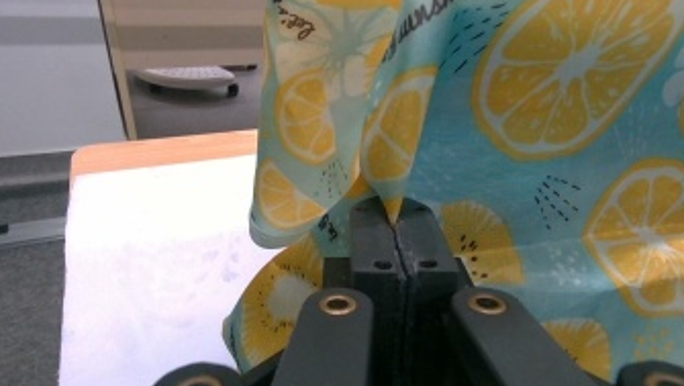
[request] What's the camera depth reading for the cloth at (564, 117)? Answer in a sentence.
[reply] By my estimate, the cloth at (564, 117) is 0.117 metres from the camera.
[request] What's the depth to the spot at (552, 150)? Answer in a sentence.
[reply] From the viewpoint of this photo, the spot at (552, 150) is 0.124 metres away.
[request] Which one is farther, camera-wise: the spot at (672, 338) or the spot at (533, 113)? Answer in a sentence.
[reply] Out of the spot at (672, 338) and the spot at (533, 113), the one further from the camera is the spot at (672, 338).
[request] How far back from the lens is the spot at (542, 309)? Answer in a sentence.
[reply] Looking through the camera, the spot at (542, 309) is about 0.138 metres away.
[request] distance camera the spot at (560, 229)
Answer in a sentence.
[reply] The picture puts the spot at (560, 229) at a depth of 0.145 metres.
